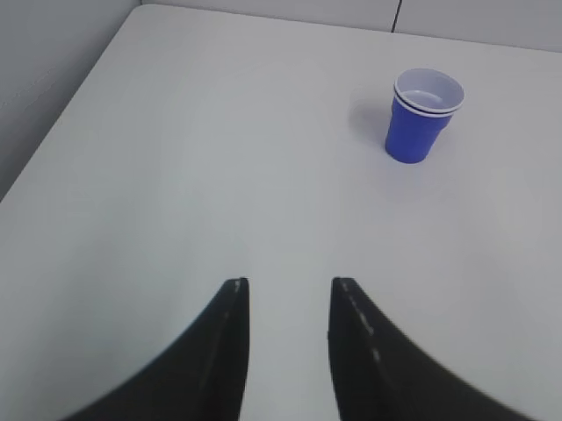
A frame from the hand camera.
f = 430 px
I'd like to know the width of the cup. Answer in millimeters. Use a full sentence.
The real width of the cup is roughly 59 mm.
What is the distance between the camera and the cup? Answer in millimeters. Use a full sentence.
The distance between the lens and the cup is 475 mm.
